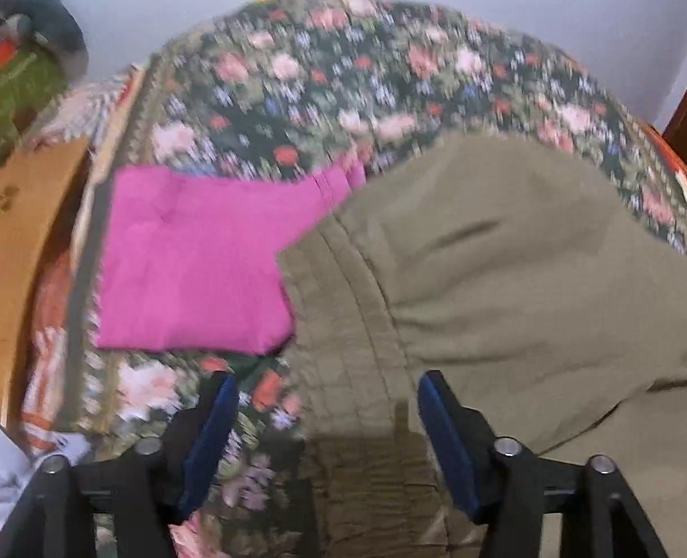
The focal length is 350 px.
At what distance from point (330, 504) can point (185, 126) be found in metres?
0.39

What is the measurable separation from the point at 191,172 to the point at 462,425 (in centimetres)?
33.2

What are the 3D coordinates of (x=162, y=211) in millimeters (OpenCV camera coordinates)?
(-160, -61, 277)

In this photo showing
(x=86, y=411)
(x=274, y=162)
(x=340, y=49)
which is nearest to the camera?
(x=86, y=411)

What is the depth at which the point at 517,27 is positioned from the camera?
102.9 centimetres

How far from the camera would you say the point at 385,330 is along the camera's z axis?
167mm

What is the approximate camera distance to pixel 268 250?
0.29m

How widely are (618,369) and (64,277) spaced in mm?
538

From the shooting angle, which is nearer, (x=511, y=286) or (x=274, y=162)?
(x=511, y=286)

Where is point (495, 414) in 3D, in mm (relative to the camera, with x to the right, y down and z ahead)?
(69, 60, 138)

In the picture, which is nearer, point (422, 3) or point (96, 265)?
point (96, 265)

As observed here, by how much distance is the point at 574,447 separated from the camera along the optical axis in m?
0.13

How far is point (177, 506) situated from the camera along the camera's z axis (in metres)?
0.06

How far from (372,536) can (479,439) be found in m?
0.07

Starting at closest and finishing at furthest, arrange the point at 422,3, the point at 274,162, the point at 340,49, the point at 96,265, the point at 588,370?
the point at 588,370 < the point at 96,265 < the point at 274,162 < the point at 340,49 < the point at 422,3

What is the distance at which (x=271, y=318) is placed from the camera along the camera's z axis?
267 mm

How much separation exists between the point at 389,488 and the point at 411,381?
5.0 centimetres

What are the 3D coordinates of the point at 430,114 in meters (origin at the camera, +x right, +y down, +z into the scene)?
(0.105, -0.197, 0.378)

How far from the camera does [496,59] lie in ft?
1.31

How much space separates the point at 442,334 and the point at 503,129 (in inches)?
10.54

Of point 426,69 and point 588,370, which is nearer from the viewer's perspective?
point 588,370

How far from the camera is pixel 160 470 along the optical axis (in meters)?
0.06

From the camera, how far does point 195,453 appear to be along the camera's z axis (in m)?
0.07
